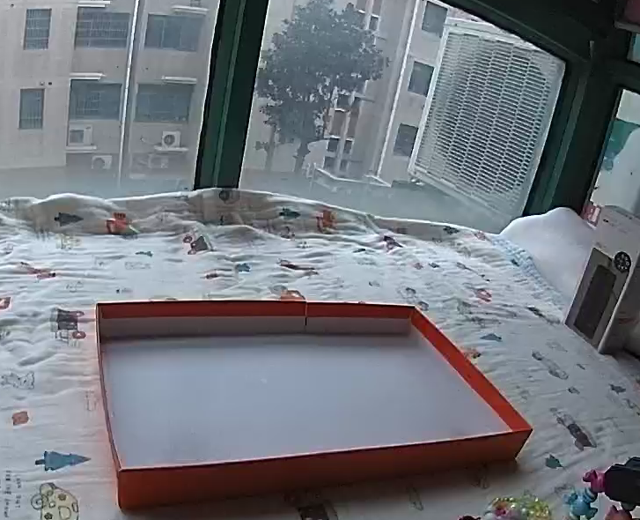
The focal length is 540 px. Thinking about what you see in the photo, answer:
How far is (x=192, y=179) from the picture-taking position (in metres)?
0.691

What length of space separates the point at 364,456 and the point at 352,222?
0.502 metres

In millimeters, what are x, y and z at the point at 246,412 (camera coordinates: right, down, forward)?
(-51, 105, 361)

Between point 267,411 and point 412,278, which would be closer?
point 267,411

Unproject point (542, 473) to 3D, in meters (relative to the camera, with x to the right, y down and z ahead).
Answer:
(0.180, 0.153, 0.376)

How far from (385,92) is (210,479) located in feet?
2.097

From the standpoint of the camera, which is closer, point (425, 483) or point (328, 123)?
point (425, 483)

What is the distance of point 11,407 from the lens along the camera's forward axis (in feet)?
1.020

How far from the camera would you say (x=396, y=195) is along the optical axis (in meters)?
0.854

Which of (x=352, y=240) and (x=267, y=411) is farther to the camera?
(x=352, y=240)

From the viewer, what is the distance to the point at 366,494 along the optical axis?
0.313 metres

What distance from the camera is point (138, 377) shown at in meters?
0.372

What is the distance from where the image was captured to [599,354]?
63.5 cm

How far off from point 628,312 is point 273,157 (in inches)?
20.11

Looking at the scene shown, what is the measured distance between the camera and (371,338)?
0.507 metres

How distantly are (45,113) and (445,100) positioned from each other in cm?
57.1

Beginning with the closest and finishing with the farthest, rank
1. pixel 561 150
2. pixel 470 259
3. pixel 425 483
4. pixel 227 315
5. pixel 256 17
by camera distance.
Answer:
pixel 425 483 < pixel 227 315 < pixel 256 17 < pixel 470 259 < pixel 561 150

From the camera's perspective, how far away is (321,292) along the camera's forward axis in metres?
0.574

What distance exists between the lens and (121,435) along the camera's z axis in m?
0.310

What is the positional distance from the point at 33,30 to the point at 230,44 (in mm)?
230

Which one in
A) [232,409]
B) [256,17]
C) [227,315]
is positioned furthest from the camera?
[256,17]

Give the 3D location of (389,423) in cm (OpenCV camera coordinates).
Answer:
(5.4, 11.9, 39.0)

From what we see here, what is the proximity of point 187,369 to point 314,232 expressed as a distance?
37.0 centimetres
